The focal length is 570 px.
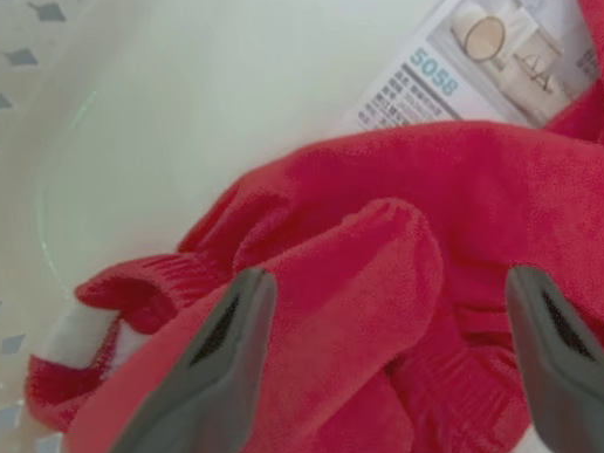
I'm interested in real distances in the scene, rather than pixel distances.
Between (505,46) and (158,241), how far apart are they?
0.119 meters

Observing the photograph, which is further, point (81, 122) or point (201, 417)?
point (81, 122)

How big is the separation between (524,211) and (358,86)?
6.6 centimetres

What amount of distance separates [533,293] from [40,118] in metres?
0.136

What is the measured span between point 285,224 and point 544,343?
0.284 feet

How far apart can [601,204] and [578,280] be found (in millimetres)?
18

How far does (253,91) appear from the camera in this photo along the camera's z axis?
169mm

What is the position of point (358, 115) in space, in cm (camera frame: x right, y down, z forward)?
(1.7, -3.3, 17.1)

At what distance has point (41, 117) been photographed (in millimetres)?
162

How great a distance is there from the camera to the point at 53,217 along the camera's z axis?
0.175 m

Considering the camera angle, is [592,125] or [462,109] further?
[462,109]

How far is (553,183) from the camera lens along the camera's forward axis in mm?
124

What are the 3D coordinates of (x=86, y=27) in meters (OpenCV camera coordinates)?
(-0.055, -0.051, 0.154)

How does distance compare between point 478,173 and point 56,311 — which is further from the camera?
point 56,311

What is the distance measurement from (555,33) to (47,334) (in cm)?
17.1

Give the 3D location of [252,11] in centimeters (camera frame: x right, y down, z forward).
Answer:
(-1.3, -6.0, 16.3)

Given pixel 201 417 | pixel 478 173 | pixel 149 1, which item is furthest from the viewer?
pixel 149 1

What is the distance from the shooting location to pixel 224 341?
0.088 meters

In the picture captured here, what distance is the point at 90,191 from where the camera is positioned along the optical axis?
17.4 centimetres

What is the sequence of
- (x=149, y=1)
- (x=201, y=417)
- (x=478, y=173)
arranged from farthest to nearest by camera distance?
(x=149, y=1)
(x=478, y=173)
(x=201, y=417)

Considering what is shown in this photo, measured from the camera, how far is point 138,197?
0.573 ft

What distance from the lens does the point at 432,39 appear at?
0.166 meters

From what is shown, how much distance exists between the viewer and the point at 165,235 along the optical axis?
17.7cm
